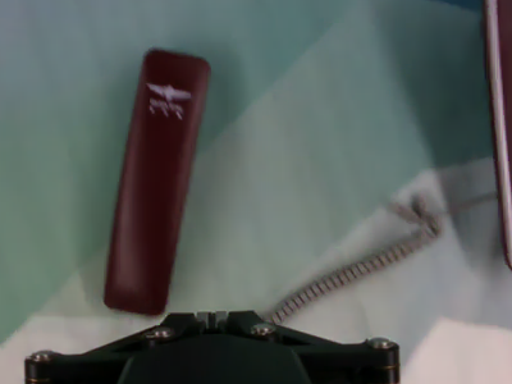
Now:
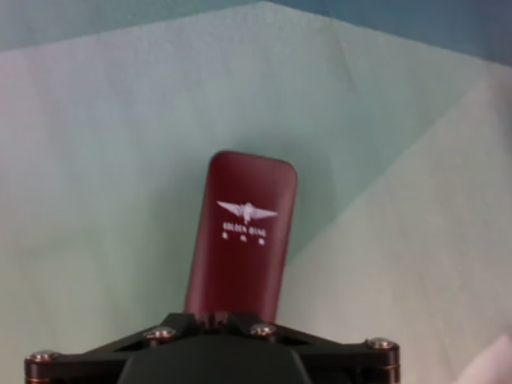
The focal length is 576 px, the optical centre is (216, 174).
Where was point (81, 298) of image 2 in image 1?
[51, 165]
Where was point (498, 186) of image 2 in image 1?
[376, 85]
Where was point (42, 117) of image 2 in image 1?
[25, 25]
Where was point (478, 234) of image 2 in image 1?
[359, 124]
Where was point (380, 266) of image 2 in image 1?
[281, 148]
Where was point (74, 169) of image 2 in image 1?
[47, 66]
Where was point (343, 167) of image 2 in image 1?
[252, 68]
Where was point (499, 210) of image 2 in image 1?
[377, 105]
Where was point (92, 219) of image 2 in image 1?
[60, 104]
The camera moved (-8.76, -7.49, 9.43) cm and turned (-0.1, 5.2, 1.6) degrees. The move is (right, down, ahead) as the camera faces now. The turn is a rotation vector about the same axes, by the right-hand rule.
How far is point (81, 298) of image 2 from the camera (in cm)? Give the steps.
In image 1: (51, 165)
Lens distortion: small
Corrected for the turn = (51, 165) rotated by (0.1, -5.2, -1.6) degrees = (-7, 169)
Disparity in y = 169 - 298 = -129 px
Pixels from centre = 169 - 174 = -5 px
Depth = (focal length * move down - pixels from centre * move ahead) / disparity = (576 * (-7.49) - (-5) * 9.43) / (-129) = (-4314.24 - (-47.15)) / (-129) = -4267.09 / (-129) = 33.1 cm
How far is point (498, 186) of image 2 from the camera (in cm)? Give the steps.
In image 1: (376, 85)
Lens distortion: small
Corrected for the turn = (376, 85) rotated by (0.1, -5.2, -1.6) degrees = (318, 82)
Disparity in x = 318 - 498 = -180 px
Pixels from centre = 318 - 216 = 102 px
Depth = (focal length * move right - pixels from centre * move ahead) / disparity = (576 * (-8.76) - 102 * 9.43) / (-180) = (-5045.76 - 961.86) / (-180) = -6007.62 / (-180) = 33.4 cm
